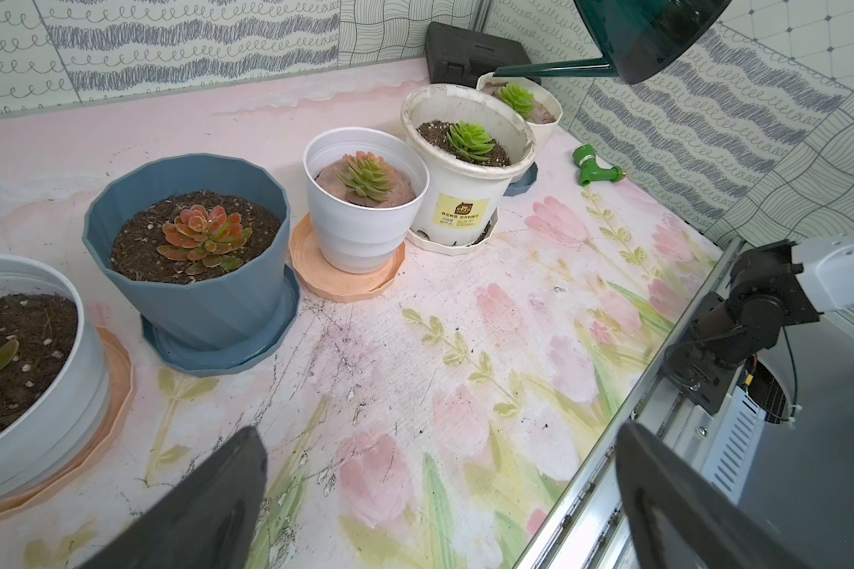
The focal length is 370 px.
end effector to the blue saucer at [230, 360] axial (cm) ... 19.2
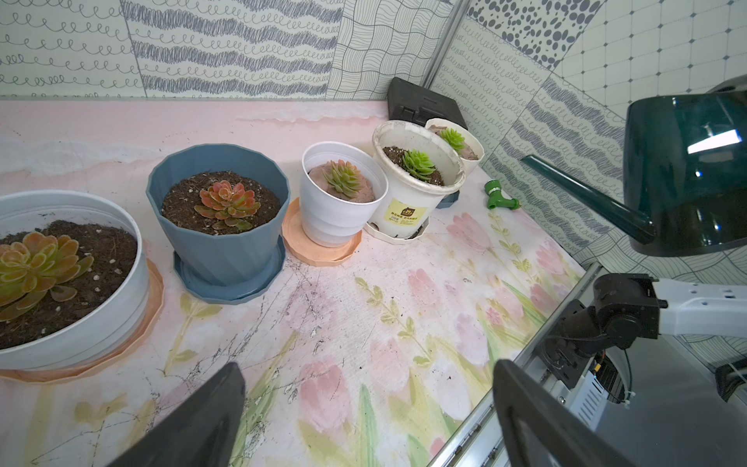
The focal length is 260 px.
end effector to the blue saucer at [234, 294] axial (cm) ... 20.3
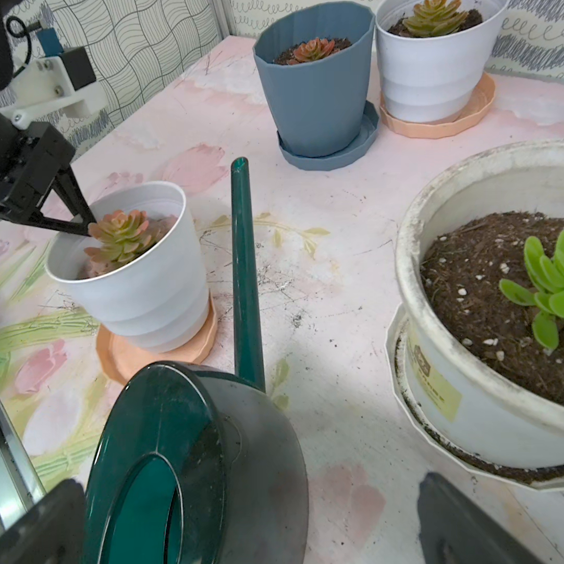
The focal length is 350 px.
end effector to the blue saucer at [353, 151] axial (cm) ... 40.6
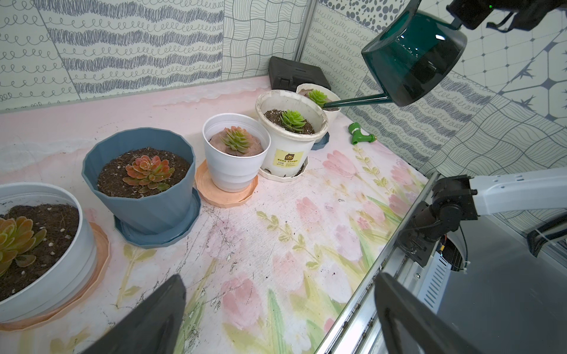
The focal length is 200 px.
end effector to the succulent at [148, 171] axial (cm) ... 20.4
